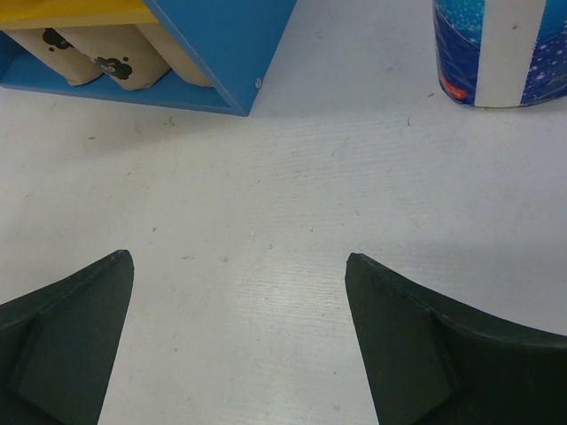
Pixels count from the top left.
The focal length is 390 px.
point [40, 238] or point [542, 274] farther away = Point [40, 238]
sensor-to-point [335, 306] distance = 0.293 m
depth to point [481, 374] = 0.069 m
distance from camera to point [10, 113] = 0.575 m
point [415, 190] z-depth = 0.303 m
